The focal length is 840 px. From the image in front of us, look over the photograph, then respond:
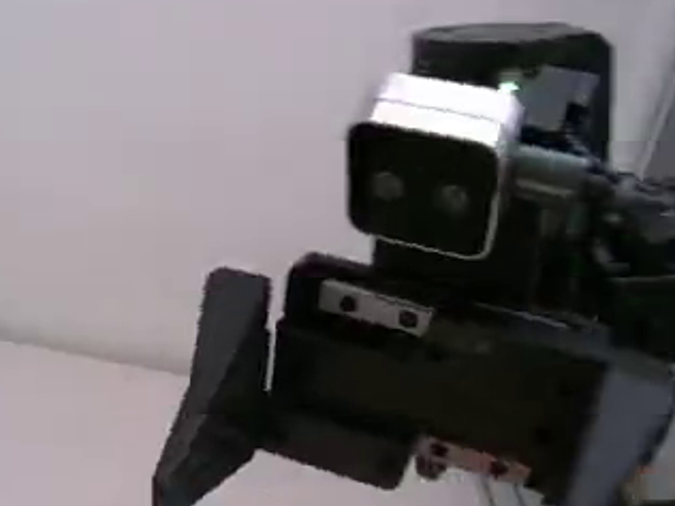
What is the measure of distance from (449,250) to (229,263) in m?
0.755

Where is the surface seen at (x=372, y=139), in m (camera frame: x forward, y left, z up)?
(0.221, -0.009, 0.029)

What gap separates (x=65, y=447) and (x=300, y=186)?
38.1 cm

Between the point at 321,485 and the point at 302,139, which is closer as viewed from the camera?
the point at 321,485

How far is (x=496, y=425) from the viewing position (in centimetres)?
25.8

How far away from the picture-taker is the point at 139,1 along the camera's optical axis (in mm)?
886

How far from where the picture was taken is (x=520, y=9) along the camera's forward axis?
90.6 centimetres

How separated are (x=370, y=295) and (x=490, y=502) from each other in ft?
2.209

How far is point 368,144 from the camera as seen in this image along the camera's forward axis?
222 millimetres

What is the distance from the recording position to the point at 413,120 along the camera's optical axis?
217mm

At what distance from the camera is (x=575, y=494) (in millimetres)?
203

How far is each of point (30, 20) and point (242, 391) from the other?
76.0 cm

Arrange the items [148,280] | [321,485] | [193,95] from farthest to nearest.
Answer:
[148,280]
[193,95]
[321,485]

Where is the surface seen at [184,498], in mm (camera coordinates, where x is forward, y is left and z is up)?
(215, 41, -66)

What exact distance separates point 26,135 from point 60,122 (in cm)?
4.2

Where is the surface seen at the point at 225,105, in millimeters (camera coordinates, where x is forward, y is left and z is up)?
(921, 123, 158)

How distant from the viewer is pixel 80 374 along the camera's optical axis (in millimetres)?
948

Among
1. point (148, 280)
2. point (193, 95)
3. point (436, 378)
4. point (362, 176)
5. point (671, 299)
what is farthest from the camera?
point (148, 280)

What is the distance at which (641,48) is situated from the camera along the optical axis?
0.923m

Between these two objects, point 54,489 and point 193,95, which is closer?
point 54,489

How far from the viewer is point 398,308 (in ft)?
0.850

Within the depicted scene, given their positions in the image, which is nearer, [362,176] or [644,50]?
[362,176]
